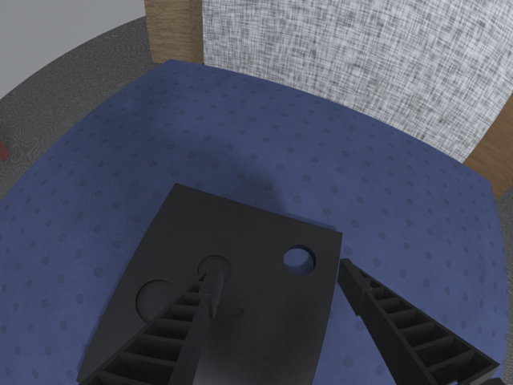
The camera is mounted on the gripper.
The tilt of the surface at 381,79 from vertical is 0°.
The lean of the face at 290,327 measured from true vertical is 90°.
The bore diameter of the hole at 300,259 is 1 in.
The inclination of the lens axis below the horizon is 53°.
